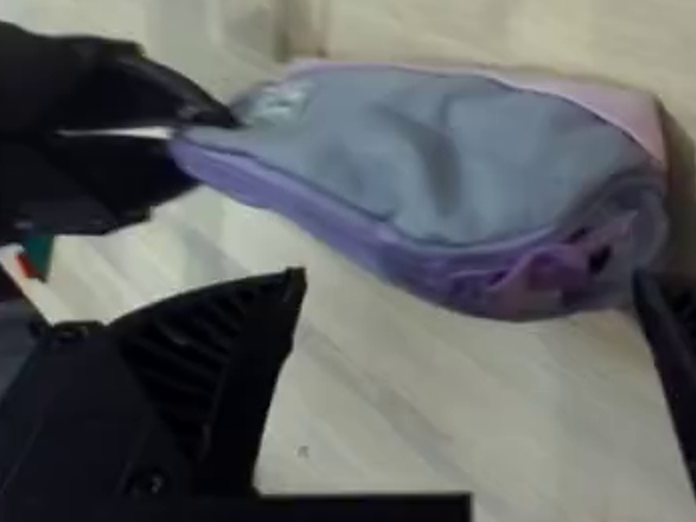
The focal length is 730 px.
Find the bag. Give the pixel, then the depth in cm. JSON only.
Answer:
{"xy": [437, 171], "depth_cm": 23.1}

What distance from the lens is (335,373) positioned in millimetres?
428

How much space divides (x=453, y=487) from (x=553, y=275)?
0.191 meters

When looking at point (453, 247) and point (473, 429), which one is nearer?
point (453, 247)

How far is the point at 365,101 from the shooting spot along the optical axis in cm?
27.2

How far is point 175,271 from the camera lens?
56.1 centimetres

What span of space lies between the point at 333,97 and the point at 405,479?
21.2 centimetres

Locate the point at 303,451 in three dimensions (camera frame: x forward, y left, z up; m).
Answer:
(0.468, 0.026, -0.117)

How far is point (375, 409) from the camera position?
0.404 m

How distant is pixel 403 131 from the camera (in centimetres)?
24.5

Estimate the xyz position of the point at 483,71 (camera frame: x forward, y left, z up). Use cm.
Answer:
(30.4, -5.7, 8.1)

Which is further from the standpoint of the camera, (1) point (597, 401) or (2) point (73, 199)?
(2) point (73, 199)

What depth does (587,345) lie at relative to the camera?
28.8 cm

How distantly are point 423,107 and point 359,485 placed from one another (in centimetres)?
25.3

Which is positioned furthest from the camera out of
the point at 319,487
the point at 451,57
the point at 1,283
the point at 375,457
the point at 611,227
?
the point at 1,283

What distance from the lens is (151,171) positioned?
0.344m

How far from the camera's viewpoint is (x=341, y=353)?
0.420 m

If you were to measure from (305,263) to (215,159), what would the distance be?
148mm
